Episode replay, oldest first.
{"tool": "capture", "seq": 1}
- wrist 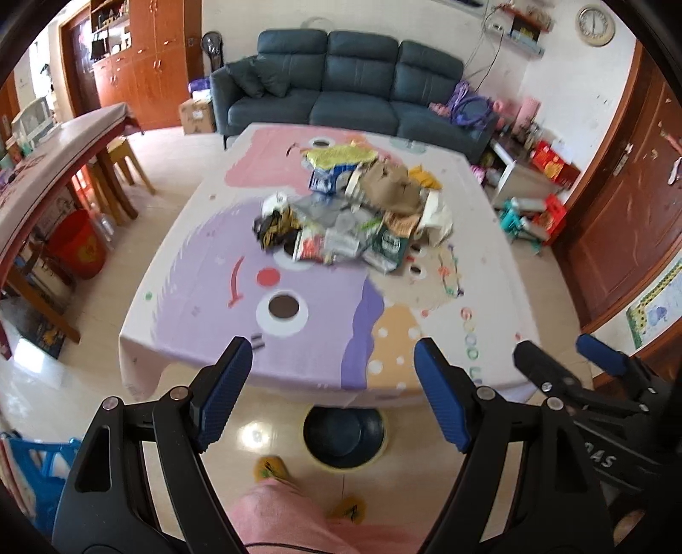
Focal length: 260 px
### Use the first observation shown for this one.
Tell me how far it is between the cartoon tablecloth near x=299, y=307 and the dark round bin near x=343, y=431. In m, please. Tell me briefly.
Somewhere around 0.649 metres.

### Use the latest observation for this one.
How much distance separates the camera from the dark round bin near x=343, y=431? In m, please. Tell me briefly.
Somewhere near 0.745 metres.

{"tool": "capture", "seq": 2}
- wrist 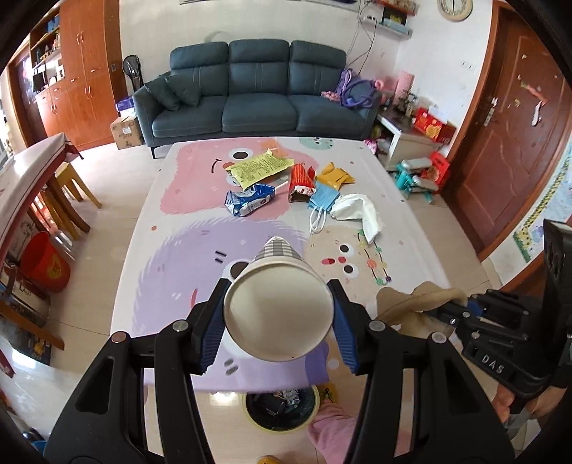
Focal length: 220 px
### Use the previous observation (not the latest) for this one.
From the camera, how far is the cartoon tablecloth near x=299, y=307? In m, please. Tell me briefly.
Its depth is about 0.316 metres.

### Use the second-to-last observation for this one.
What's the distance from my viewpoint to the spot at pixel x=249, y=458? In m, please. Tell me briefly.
Looks like 0.681 metres.

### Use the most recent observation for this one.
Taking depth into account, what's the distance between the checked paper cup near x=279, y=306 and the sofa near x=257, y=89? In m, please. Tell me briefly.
2.376 metres

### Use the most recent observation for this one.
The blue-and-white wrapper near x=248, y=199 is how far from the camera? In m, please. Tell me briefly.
Roughly 0.427 metres from the viewpoint.

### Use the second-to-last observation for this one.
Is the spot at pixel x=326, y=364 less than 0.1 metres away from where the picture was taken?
No.

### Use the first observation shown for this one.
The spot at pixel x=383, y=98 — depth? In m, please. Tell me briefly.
Roughly 1.965 metres from the viewpoint.

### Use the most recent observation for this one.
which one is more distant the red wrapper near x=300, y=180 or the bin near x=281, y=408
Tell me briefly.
It would be the bin.

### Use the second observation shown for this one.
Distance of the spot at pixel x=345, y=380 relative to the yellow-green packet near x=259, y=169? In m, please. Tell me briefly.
roughly 0.453 metres

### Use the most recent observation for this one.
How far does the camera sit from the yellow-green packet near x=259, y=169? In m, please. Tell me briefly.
Its depth is about 0.497 metres.

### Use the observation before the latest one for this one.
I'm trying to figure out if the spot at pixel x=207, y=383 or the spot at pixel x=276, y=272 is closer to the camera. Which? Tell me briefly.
the spot at pixel x=207, y=383

